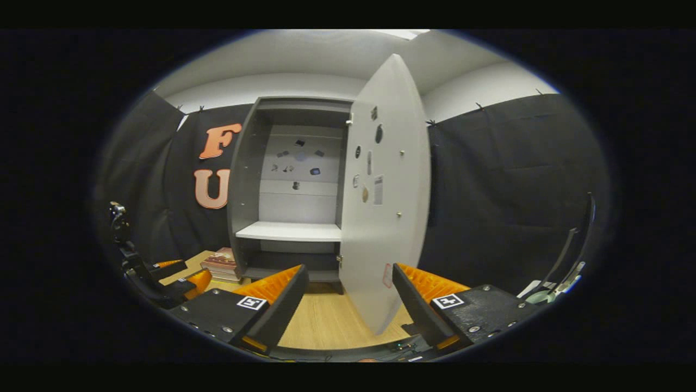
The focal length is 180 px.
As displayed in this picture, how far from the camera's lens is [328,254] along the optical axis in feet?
3.04

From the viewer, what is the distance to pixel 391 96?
0.759 feet

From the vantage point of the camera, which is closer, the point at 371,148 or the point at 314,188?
the point at 371,148

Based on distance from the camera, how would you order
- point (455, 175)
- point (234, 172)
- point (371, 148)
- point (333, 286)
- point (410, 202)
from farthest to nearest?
point (455, 175)
point (333, 286)
point (234, 172)
point (371, 148)
point (410, 202)

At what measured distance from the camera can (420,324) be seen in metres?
0.07

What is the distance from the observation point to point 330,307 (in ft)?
1.68

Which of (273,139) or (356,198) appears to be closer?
(356,198)

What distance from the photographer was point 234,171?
0.46m

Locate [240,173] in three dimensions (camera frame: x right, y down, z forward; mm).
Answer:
(-382, -105, 516)

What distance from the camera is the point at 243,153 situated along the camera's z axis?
508 millimetres

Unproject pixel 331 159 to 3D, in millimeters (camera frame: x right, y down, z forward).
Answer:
(-89, -238, 872)

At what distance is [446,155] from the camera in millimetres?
1052

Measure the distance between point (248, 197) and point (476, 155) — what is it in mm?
1248

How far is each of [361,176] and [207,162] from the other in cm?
110.6

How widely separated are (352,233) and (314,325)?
381 mm

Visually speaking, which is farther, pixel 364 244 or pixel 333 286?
pixel 333 286

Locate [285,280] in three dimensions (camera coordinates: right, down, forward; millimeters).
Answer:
(-48, 68, 112)

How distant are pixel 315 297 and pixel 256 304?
63.8 centimetres

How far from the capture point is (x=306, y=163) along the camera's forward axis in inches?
33.13

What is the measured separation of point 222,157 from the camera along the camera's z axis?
88.0 centimetres

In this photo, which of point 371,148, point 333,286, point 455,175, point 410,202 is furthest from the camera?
point 455,175

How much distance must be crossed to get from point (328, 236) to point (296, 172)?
423 millimetres

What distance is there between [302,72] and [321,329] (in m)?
2.31
